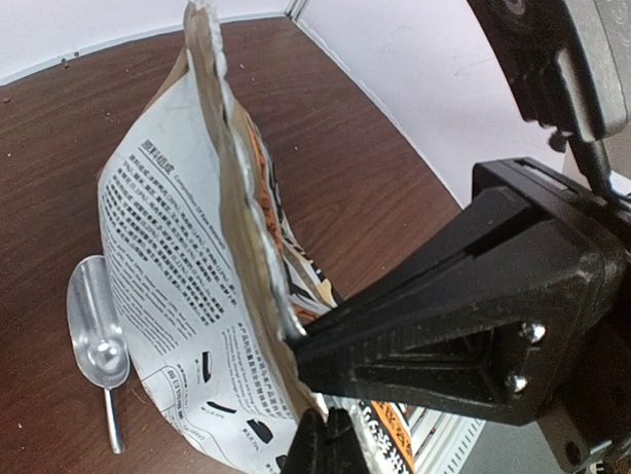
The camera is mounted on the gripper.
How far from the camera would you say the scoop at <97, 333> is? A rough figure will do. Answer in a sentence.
The depth is 26 cm.
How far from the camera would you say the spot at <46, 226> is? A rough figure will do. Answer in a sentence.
The depth is 30 cm.
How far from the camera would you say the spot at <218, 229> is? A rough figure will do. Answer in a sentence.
The depth is 15 cm.
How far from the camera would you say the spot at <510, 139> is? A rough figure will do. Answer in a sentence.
The depth is 57 cm.
